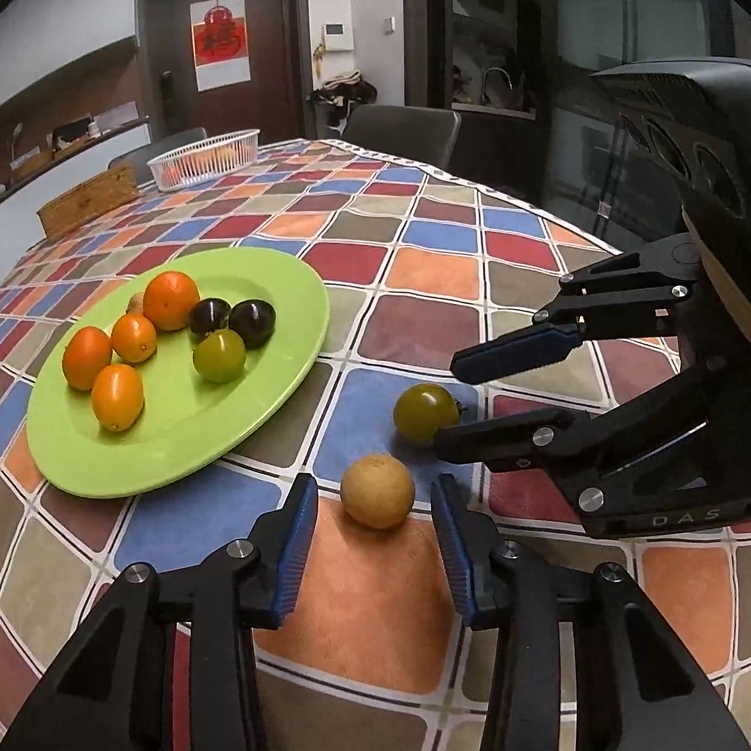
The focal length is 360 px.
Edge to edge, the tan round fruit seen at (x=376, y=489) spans 1.1 in.
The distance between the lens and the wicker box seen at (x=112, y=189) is 21.0 in.
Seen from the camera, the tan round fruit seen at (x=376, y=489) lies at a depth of 4.7 in.
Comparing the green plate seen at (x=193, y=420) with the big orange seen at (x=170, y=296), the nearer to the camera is the green plate.
